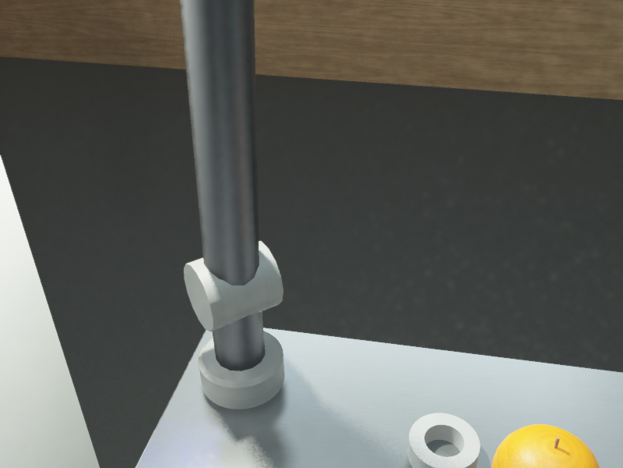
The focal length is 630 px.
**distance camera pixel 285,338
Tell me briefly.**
It's roughly 25.4 inches from the lens.

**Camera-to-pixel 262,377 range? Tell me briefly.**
21.8 inches or so.

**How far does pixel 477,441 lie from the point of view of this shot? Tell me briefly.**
I'd estimate 20.1 inches.

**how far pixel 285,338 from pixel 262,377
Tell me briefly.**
~3.7 inches

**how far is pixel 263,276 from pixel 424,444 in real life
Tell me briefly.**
Around 7.4 inches, point to point.

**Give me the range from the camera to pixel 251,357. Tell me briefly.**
I'd say 21.8 inches.

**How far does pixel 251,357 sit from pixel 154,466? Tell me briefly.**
Looks like 4.7 inches.

